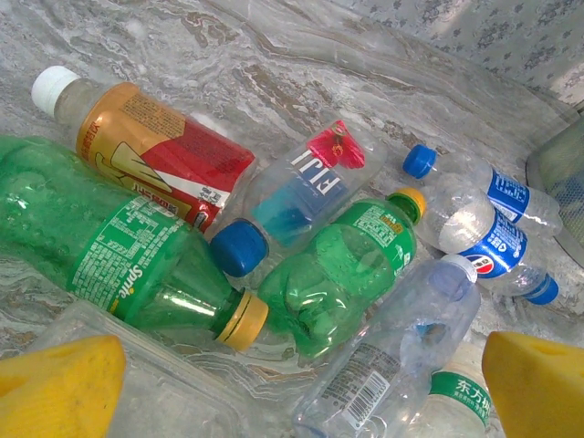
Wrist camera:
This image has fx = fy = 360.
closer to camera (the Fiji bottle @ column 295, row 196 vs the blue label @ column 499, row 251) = The Fiji bottle
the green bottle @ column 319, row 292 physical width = 0.05m
